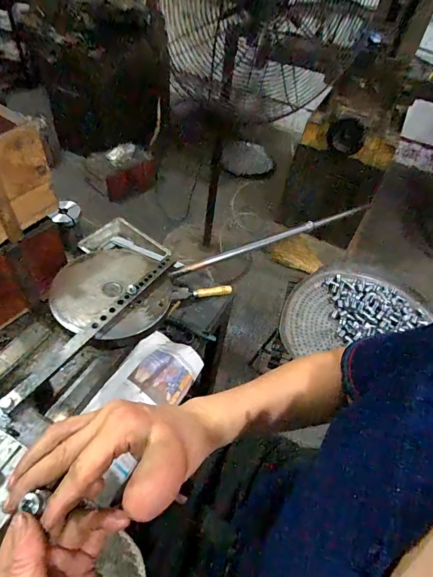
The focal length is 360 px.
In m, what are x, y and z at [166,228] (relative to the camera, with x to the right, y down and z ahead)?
(-0.288, -0.344, 2.068)

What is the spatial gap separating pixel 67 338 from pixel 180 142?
1.938m

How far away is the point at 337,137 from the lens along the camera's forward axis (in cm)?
158.7

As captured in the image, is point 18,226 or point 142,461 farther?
point 18,226

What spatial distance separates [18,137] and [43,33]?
1875 mm

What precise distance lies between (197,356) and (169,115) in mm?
1818

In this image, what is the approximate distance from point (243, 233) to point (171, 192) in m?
0.486

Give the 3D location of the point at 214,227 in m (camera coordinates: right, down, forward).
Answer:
(-0.013, -0.366, 2.133)

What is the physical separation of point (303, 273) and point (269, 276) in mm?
185

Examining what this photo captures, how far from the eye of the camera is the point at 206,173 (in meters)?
2.059

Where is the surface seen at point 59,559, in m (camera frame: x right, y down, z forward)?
(-0.110, 0.191, 0.252)

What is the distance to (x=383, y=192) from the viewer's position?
168.8 cm

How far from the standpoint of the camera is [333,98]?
130.1 cm

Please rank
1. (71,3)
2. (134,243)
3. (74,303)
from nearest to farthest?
1. (74,303)
2. (134,243)
3. (71,3)

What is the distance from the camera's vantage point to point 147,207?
6.580 feet

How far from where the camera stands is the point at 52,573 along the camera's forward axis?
245 millimetres

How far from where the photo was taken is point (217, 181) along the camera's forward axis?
6.817 ft

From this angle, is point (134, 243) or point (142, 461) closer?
point (142, 461)

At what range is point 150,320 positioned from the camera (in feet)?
1.843

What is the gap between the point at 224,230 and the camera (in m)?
2.166

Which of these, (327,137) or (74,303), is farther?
(327,137)

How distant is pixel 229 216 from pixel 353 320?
4.604 feet

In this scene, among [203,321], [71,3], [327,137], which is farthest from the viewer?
[71,3]
